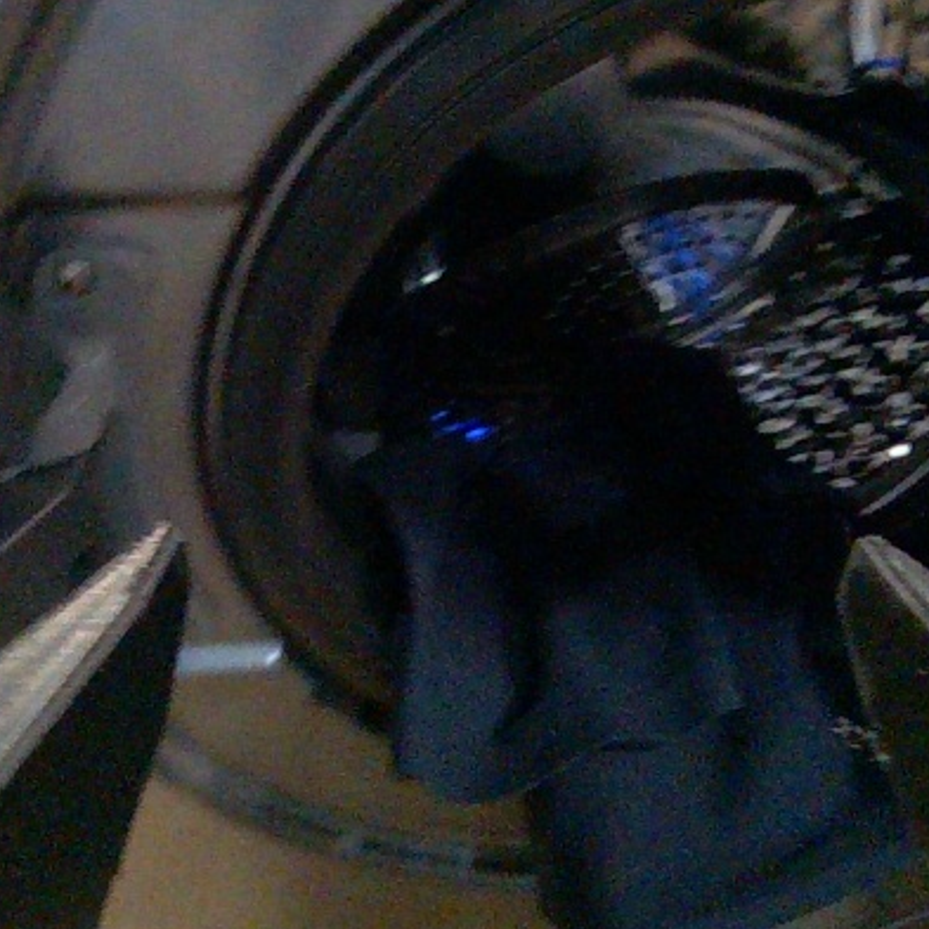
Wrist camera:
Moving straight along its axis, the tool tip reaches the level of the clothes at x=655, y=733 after 183 mm.
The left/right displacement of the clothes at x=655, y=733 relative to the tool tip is 87 mm right.
